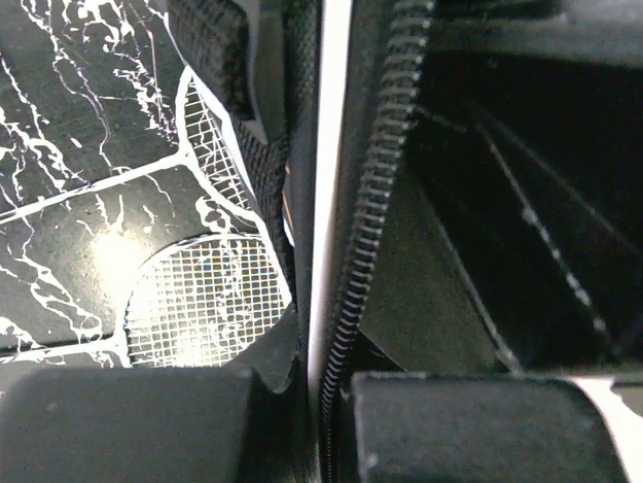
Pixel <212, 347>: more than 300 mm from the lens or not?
yep
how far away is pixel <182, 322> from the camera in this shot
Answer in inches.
15.9 in
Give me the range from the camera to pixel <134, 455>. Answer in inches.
1.1 in
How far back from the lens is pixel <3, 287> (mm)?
357 mm
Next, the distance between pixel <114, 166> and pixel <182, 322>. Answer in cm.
16.3 cm
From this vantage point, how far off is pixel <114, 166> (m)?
0.364 m
